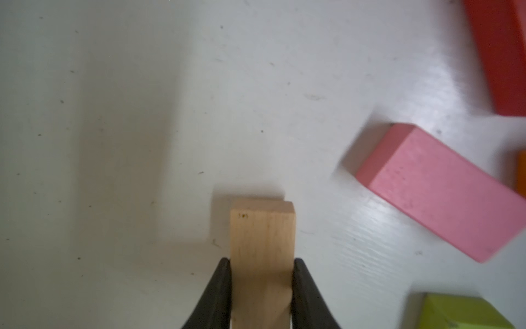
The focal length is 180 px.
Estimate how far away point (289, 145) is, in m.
0.089
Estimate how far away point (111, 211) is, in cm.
11.6
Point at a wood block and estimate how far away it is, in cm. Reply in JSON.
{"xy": [262, 220], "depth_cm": 7.7}
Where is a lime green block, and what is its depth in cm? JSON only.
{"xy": [448, 312], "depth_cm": 8.8}
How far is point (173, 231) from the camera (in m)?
0.113
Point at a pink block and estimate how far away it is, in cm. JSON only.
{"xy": [417, 174], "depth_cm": 7.4}
